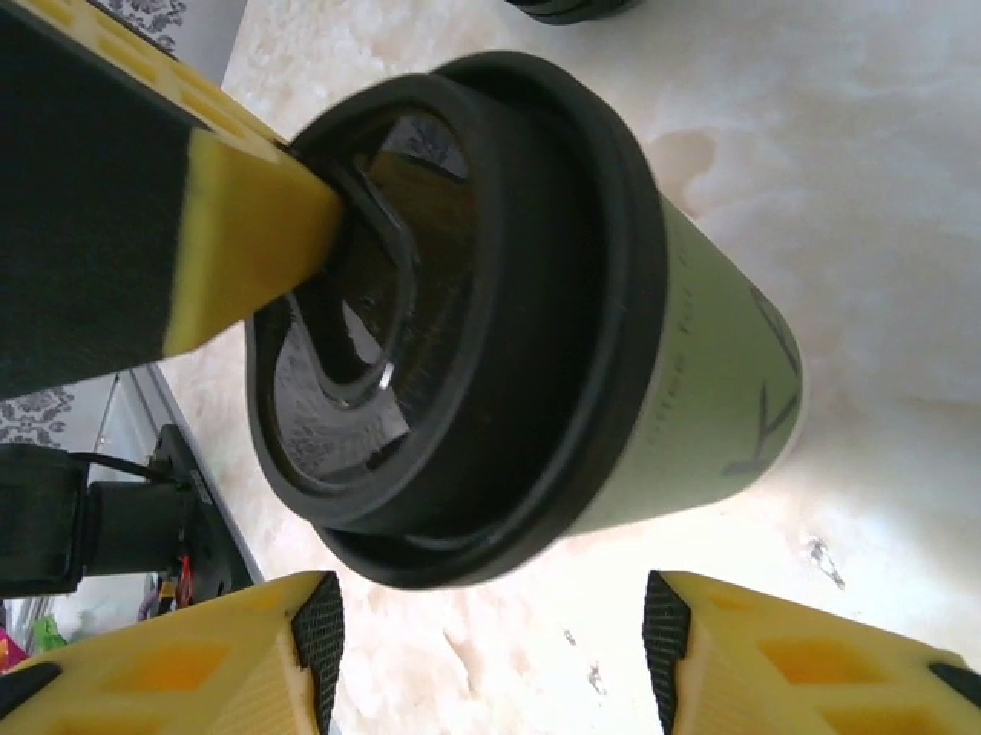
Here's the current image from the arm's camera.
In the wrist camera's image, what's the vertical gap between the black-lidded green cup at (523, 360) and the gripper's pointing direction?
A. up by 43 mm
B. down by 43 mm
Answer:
A. up by 43 mm
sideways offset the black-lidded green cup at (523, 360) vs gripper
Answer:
Right by 3 mm.
